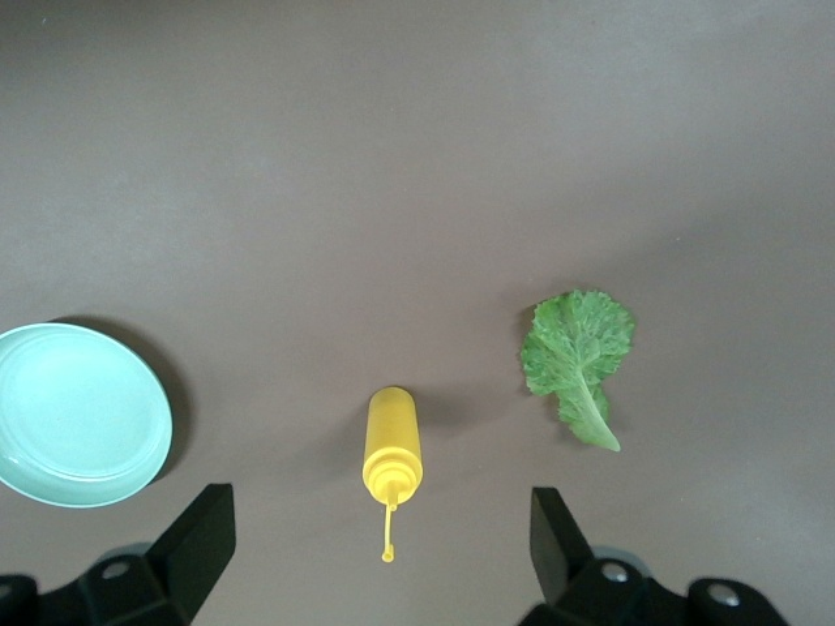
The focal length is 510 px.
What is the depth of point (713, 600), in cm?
9.4
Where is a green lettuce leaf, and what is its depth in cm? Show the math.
Pixel: (578, 339)
Edges: (567, 423), (583, 293)
Size in pixels = √((583 − 567)² + (423 − 293)²) = 131 px
Physical size ≈ 13.7 cm
Distance from the camera = focal length × physical size ÷ size in pixels = 510 × 13.7 ÷ 131 = 53.3 cm
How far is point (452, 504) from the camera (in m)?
0.567
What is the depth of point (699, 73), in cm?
46.4
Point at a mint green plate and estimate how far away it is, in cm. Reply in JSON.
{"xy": [85, 411], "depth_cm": 51.3}
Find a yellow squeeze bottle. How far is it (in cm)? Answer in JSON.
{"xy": [393, 468], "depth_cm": 38.8}
